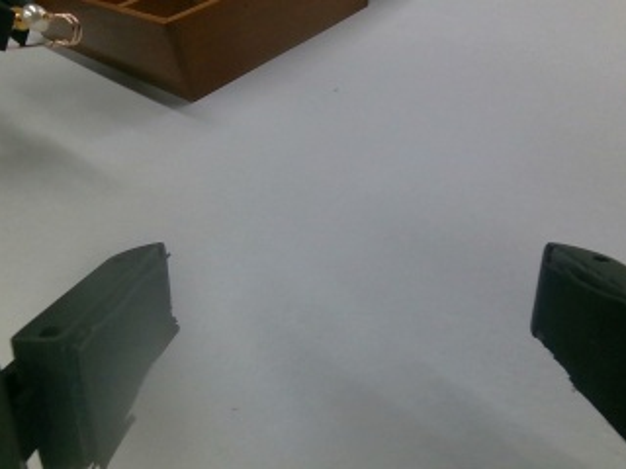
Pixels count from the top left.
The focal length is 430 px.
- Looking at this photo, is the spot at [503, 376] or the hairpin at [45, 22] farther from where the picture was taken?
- It's the hairpin at [45, 22].
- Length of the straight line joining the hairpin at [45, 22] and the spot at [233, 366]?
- Somewhere around 0.189 metres.
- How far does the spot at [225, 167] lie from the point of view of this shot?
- 0.224 metres from the camera.
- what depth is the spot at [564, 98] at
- Somewhere near 0.229 metres.
